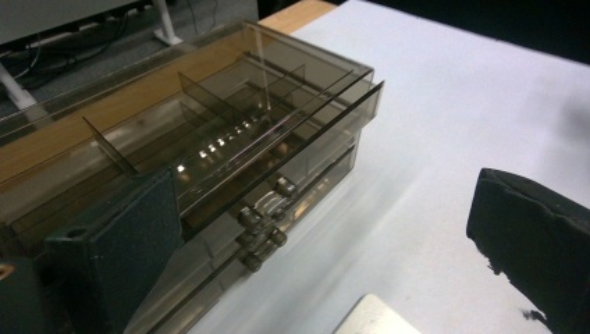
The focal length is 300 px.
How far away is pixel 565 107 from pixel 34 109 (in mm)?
500

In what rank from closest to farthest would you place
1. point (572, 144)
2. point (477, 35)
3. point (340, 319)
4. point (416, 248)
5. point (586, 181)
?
point (340, 319) → point (416, 248) → point (586, 181) → point (572, 144) → point (477, 35)

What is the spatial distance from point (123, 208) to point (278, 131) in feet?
0.356

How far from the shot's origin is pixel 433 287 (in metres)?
0.211

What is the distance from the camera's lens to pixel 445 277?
216mm

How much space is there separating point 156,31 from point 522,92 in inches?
76.22

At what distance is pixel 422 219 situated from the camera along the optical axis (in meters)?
0.247

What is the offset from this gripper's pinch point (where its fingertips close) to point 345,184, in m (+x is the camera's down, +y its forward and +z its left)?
(0.008, 0.157, -0.036)

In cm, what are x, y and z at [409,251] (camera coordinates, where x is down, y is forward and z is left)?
(6.4, 22.9, -8.7)

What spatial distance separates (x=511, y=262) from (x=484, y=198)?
0.055 ft

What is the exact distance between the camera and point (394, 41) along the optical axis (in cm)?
44.5

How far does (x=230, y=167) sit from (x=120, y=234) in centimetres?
8.7

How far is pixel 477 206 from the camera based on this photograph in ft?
0.272

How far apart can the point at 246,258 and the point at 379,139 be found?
18.1 cm

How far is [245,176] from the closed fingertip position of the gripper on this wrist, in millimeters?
57

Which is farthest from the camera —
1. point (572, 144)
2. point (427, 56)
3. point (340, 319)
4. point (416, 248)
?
point (427, 56)

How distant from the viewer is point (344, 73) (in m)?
0.204

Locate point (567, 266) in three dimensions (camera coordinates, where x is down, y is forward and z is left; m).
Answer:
(0.020, 0.061, -0.056)

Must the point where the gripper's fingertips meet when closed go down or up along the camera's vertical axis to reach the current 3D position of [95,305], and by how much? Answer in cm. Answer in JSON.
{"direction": "down", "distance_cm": 1.9}

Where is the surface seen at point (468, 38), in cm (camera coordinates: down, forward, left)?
(-19.7, 45.6, -26.3)

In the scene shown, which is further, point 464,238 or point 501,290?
point 464,238

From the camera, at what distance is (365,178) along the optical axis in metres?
0.275

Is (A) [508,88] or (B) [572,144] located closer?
(B) [572,144]

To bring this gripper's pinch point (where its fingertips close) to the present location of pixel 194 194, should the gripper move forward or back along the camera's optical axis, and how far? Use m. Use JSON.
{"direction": "forward", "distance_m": 0.022}

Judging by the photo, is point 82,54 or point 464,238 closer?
point 464,238

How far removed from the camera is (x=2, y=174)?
0.182m

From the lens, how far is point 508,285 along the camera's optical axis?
212 mm
